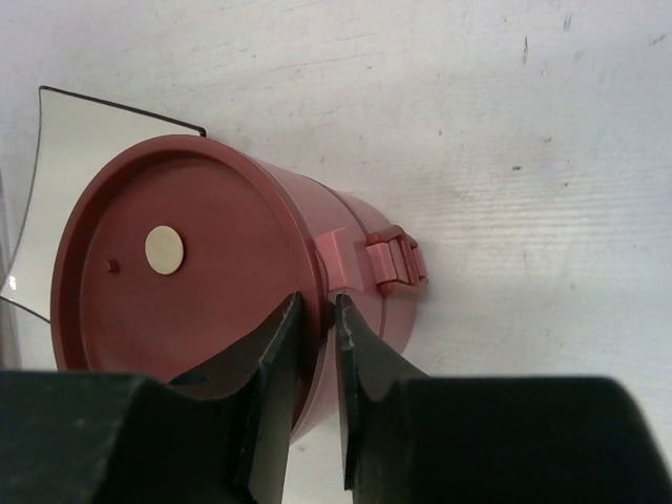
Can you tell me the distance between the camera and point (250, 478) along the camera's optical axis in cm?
6.9

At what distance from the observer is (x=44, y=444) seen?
3.0cm

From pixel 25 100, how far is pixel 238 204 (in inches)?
17.10

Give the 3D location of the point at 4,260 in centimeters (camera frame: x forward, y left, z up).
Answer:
(45.1, 36.8, -0.3)

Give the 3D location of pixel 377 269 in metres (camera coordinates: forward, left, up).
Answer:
(0.193, -0.019, -0.005)

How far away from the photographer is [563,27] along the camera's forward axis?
23.0 cm

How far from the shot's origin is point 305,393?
13.8cm

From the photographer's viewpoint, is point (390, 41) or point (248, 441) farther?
point (390, 41)

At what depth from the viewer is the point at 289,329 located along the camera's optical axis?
11.1 cm

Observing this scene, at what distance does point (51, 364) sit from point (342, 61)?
1.324ft

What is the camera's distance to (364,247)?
19.4 centimetres

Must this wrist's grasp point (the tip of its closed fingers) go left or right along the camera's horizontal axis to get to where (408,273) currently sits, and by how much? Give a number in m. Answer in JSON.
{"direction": "right", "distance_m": 0.043}

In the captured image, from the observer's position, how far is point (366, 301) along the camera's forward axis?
0.179m

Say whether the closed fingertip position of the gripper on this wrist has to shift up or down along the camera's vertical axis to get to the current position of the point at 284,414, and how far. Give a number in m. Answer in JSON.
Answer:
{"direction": "down", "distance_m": 0.022}

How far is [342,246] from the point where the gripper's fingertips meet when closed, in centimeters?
2.3

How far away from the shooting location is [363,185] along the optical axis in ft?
0.912

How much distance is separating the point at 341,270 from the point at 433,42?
0.192 metres

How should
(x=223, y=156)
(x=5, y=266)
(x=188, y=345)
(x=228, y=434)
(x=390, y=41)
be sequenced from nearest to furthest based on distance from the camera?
(x=228, y=434) < (x=223, y=156) < (x=188, y=345) < (x=390, y=41) < (x=5, y=266)

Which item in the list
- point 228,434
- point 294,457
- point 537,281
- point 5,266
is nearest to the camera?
point 228,434

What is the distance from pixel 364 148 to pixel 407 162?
0.032 meters

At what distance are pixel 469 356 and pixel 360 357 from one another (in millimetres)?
181

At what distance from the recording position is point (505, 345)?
0.240m

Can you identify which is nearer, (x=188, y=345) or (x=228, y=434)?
(x=228, y=434)

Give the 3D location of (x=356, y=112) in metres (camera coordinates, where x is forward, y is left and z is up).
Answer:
(0.282, -0.014, 0.100)

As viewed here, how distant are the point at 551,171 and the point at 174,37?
322mm

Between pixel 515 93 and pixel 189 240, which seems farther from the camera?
pixel 515 93

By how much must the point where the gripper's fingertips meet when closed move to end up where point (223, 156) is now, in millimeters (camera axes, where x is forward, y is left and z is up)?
(6, 37, 55)
